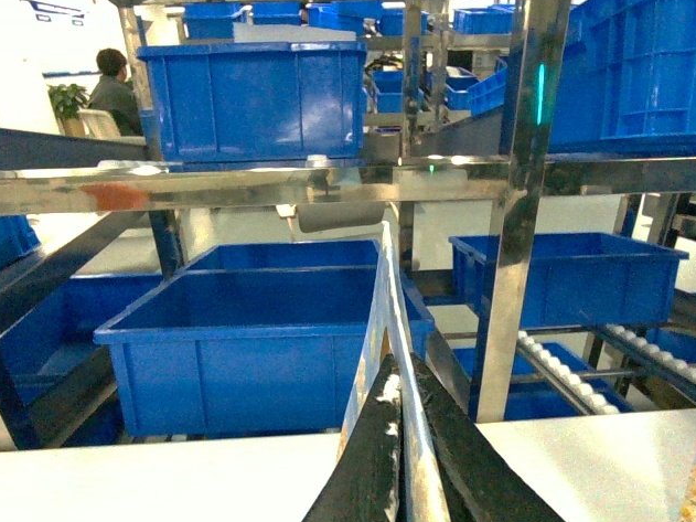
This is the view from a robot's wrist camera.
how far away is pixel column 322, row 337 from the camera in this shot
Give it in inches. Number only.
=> 24.2
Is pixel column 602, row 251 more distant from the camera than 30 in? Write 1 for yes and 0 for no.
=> 1
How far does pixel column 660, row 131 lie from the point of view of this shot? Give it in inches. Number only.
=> 17.1
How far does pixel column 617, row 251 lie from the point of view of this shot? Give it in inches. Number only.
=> 46.4
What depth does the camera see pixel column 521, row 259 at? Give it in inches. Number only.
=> 19.1
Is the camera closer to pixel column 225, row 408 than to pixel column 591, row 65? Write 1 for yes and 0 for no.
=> 0
